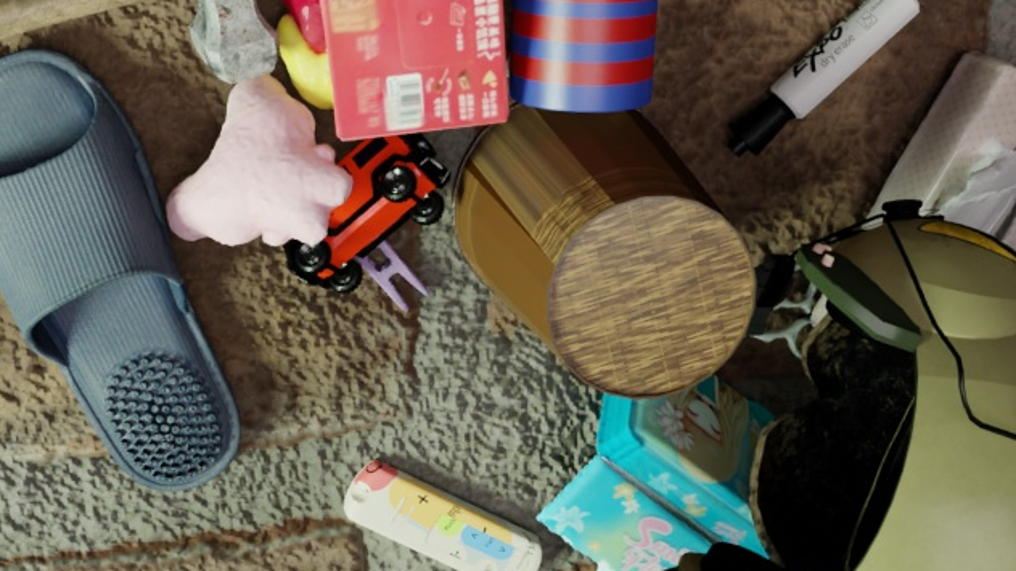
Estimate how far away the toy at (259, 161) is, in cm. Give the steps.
Opposite edges: (276, 79), (183, 239)
True size ≈ 9.6 cm
Apparent size = √((276 − 183)² + (239 − 79)²) = 185 px
Focal length ≈ 1480 px
Depth = focal length × true size / apparent size = 1480 × 9.6 / 185 = 76.8 cm
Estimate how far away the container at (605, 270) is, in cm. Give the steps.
Opposite edges: (511, 110), (718, 370)
True size ≈ 17.0 cm
Apparent size = √((718 − 511)² + (370 − 110)²) = 332 px
Depth = focal length × true size / apparent size = 1480 × 17.0 / 332 = 75.8 cm
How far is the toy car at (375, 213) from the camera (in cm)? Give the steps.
Opposite edges: (288, 269), (435, 150)
True size ≈ 10.2 cm
Apparent size = √((435 − 288)² + (269 − 150)²) = 189 px
Depth = focal length × true size / apparent size = 1480 × 10.2 / 189 = 79.9 cm
